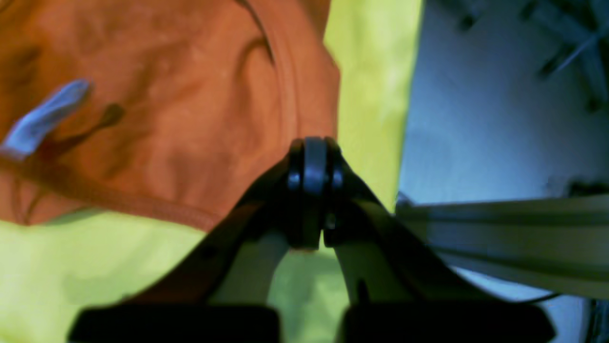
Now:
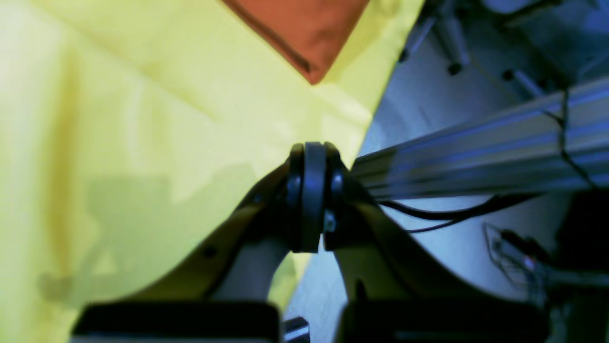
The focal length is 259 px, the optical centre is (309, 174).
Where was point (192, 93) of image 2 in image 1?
hidden
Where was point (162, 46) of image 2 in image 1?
[58, 264]
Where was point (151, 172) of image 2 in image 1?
out of view
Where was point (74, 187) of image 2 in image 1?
out of view
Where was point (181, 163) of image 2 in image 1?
out of view
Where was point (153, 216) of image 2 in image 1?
out of view
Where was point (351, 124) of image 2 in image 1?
hidden
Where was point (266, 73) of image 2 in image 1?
hidden
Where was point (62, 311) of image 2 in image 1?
out of view
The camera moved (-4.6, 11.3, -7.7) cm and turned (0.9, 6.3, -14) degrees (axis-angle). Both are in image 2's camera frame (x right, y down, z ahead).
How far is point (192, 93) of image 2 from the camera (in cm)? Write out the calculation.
In image 1: hidden, so can't triangulate
Depth by eye ≈ 20.3 cm
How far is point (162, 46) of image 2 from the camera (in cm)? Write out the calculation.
In image 1: (58, 264)
Lens distortion: small
Corrected for the turn = (58, 264) rotated by (-0.9, -6.3, 14) degrees = (-23, 205)
Shift in x = -23 - 162 = -185 px
Pixels from centre = -23 - 309 = -332 px
Depth = (focal length × move right - pixels from centre × move ahead) / shift = (259 × (-4.6) - (-332) × (-7.7)) / (-185) = (-1191.4 - 2556.4) / (-185) = -3747.8 / (-185) = 20.3 cm
